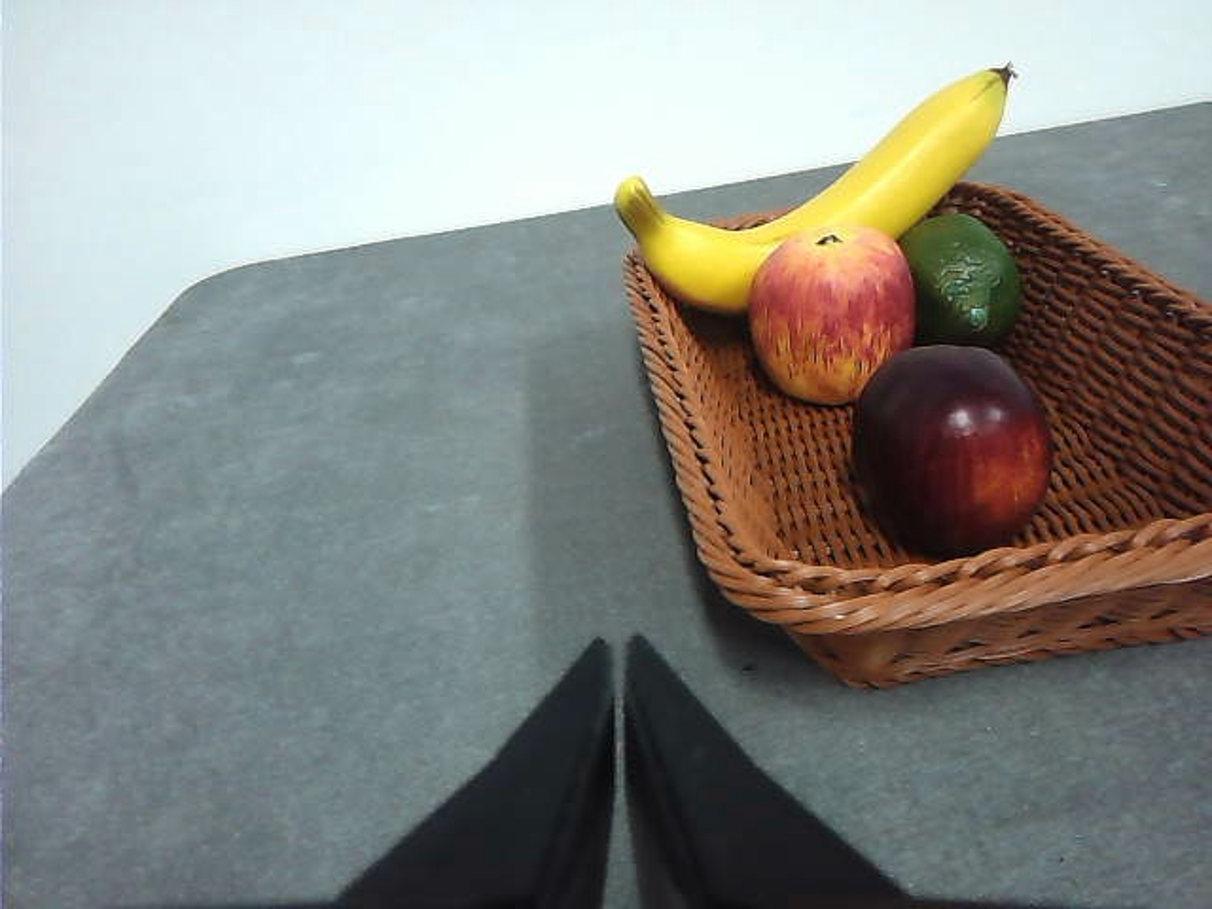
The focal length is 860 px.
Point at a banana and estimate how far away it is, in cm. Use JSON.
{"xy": [868, 194], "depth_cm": 40.2}
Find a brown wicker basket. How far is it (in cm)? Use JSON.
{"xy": [911, 612], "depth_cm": 20.4}
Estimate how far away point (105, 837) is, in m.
0.251
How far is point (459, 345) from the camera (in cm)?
51.5
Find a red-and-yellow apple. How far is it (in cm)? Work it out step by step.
Location: (832, 313)
Edges: (820, 236), (847, 403)
Apparent size = sqrt((847 - 820)^2 + (403 - 236)^2) = 169 px
Physical size: about 7.0 cm
Distance = focal length * physical size / apparent size = 860 * 7.0 / 169 = 35.6 cm
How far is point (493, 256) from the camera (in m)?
0.643
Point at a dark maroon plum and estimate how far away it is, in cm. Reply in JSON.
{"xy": [949, 445], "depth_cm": 26.3}
